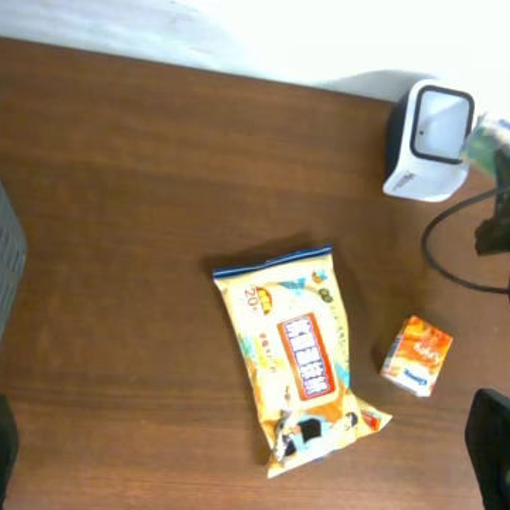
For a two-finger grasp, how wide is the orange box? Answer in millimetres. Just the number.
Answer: 57
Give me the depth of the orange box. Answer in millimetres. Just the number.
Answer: 513
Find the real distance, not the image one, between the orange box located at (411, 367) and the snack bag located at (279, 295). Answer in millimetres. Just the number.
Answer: 170
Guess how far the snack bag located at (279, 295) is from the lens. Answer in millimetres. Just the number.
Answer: 498
